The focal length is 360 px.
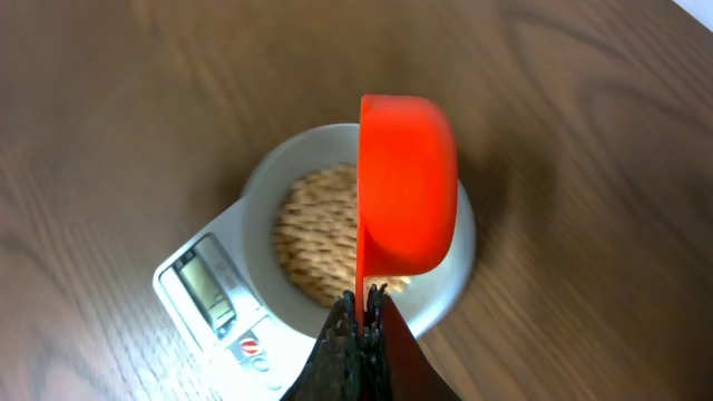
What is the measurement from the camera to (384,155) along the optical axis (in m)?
0.091

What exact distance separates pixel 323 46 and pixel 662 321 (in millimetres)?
327

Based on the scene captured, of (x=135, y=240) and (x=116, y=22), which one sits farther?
(x=116, y=22)

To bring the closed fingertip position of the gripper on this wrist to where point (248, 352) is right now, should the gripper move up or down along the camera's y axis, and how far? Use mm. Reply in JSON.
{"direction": "down", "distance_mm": 71}

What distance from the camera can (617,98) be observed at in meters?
0.279

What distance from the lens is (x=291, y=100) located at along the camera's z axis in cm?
30.1

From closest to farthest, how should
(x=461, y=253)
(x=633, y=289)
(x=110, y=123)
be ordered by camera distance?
(x=461, y=253) < (x=633, y=289) < (x=110, y=123)

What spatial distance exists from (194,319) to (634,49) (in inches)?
15.61

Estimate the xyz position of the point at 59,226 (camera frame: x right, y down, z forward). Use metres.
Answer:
(-0.243, 0.023, 0.296)

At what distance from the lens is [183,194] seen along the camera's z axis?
29.3 centimetres

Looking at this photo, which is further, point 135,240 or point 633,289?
point 135,240

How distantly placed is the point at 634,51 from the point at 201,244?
1.206 ft

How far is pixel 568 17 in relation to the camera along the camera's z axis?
0.295m

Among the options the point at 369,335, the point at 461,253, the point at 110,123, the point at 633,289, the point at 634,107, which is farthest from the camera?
the point at 110,123

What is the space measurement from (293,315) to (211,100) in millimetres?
205

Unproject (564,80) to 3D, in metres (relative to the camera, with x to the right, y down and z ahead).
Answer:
(0.168, -0.094, 0.285)

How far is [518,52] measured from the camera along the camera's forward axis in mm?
293

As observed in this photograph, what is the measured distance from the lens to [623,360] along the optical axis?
0.804 ft

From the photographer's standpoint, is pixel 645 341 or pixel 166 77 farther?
pixel 166 77

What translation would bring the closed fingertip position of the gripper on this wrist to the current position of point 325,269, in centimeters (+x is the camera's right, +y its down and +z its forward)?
(-1.6, 0.8, 12.7)

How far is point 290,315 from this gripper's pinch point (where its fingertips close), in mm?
108

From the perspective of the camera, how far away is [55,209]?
0.983 feet

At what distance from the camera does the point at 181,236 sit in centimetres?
28.6

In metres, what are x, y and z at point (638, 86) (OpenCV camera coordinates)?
(0.223, -0.088, 0.280)

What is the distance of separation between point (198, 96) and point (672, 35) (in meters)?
0.389

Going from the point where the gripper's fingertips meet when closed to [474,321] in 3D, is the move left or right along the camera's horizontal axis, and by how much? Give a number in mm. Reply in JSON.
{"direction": "right", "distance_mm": 86}

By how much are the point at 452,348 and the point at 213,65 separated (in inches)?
11.78
